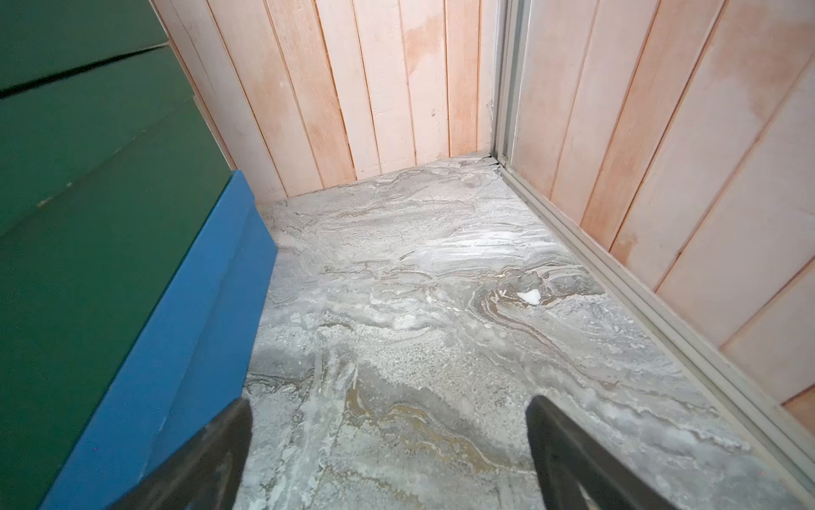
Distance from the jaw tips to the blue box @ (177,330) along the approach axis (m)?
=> About 0.100 m.
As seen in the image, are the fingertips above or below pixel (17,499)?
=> Above.
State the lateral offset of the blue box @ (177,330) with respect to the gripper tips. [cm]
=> Left: 16.0 cm.
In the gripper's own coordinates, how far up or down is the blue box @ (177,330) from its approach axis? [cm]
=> Down: 5.4 cm.
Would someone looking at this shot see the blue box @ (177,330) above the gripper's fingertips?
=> Yes.
